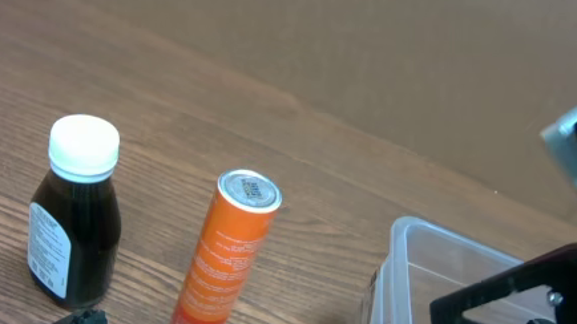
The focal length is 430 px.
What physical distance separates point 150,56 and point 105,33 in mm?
66

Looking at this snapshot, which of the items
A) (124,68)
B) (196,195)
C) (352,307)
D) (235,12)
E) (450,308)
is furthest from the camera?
(235,12)

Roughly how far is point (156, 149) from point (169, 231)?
0.107m

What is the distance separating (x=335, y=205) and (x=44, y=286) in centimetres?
26.7

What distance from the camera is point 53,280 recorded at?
24.4 cm

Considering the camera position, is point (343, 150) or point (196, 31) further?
point (196, 31)

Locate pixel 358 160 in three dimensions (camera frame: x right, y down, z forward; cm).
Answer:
(8.8, -0.2, 53.8)

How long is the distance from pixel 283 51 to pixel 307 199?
0.252 metres

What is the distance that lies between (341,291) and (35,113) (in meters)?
0.305

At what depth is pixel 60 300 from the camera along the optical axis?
0.822 ft

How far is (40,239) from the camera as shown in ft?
0.766

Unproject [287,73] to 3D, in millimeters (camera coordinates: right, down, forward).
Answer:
(0, -122, 609)

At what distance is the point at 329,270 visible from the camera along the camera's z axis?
0.359 m

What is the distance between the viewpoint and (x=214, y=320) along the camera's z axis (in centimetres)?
20.5

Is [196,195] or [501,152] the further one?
[501,152]

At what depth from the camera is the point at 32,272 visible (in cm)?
25.6

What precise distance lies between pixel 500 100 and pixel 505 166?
10.2 centimetres

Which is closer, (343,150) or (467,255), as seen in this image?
(467,255)

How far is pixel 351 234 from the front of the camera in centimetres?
40.9

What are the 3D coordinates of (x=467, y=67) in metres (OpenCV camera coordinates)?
(0.229, -0.122, 0.546)

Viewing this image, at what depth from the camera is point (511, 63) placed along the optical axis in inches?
20.88

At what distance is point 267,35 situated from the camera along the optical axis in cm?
59.0

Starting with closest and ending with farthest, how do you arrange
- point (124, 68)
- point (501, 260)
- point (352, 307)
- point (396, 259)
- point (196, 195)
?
1. point (396, 259)
2. point (501, 260)
3. point (352, 307)
4. point (196, 195)
5. point (124, 68)
